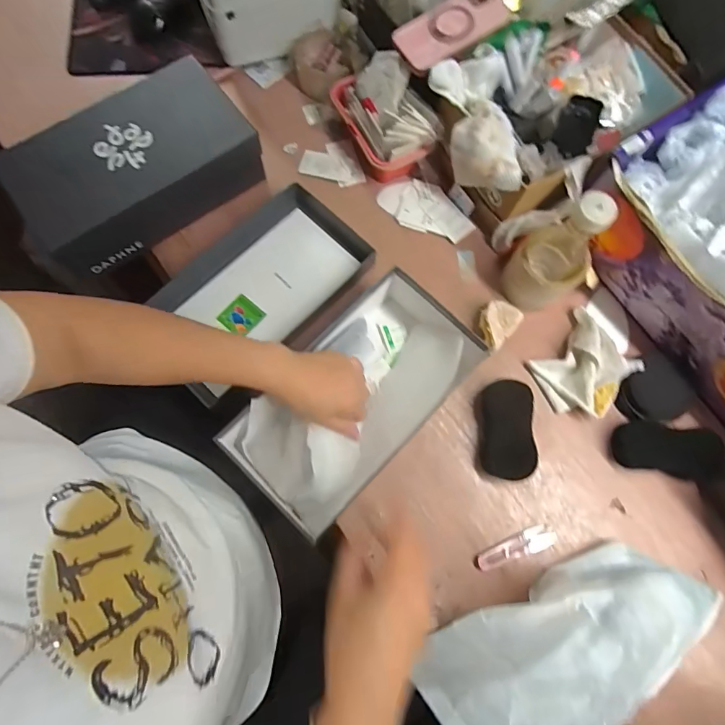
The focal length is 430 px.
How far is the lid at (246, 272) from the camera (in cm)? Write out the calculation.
Edge pixels: (167, 312), (301, 186)
Real span across the line of sight ≈ 26.0 cm
Span in the image = sqrt((301 - 167)^2 + (312 - 186)^2) = 184 px
Distance from the camera = focal length * real span / span in the image = 430 * 26.0 / 184 = 60.8 cm
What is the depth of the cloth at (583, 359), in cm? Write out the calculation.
Edge pixels: (611, 337), (550, 405)
Real span across the line of sight ≈ 12.1 cm
Span in the image = sqrt((611 - 550)^2 + (405 - 337)^2) = 91 px
Distance from the camera = focal length * real span / span in the image = 430 * 12.1 / 91 = 57.2 cm
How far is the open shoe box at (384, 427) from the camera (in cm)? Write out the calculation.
Edge pixels: (262, 491), (445, 308)
Real span across the line of sight ≈ 31.9 cm
Span in the image = sqrt((445 - 262)^2 + (491 - 308)^2) = 259 px
Distance from the camera = focal length * real span / span in the image = 430 * 31.9 / 259 = 53.0 cm
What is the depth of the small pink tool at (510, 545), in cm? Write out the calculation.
Edge pixels: (473, 561), (555, 533)
Real span across the line of sight ≈ 10.7 cm
Span in the image = sqrt((555 - 473)^2 + (561 - 533)^2) = 87 px
Distance from the camera = focal length * real span / span in the image = 430 * 10.7 / 87 = 52.9 cm
